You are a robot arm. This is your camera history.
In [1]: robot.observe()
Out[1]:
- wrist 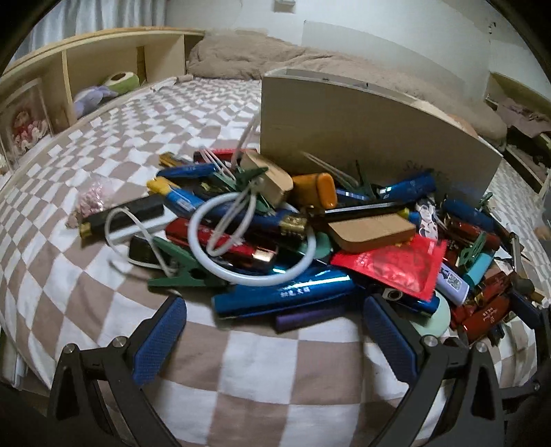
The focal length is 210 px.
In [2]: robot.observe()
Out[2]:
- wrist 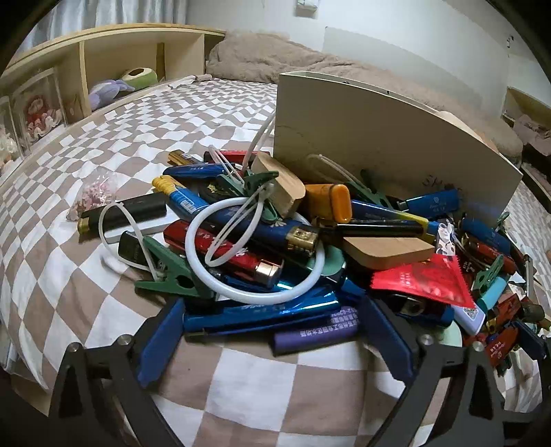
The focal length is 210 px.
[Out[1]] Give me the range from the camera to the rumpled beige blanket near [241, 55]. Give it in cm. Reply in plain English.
Approximately 71.2 cm.
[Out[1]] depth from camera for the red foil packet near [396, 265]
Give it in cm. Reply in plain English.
About 10.7 cm.
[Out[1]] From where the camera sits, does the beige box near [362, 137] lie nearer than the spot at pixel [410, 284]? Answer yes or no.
no
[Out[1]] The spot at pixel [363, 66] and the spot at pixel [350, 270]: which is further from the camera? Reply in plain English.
Probably the spot at pixel [363, 66].
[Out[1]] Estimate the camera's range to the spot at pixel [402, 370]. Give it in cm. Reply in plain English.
6.1 cm or so.
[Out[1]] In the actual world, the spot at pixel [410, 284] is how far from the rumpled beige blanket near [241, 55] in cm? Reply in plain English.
Around 108.7 cm.
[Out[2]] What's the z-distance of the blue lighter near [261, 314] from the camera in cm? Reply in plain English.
Its depth is about 9.8 cm.
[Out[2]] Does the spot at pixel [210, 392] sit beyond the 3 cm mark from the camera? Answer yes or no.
yes
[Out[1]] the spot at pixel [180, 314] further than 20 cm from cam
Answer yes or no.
no
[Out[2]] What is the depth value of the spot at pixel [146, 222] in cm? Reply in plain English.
14.3 cm or so.
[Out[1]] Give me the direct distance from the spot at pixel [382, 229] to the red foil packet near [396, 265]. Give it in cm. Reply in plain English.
My estimate is 2.9 cm.
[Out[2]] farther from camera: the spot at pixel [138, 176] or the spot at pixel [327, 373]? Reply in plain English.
The spot at pixel [138, 176], I'd say.
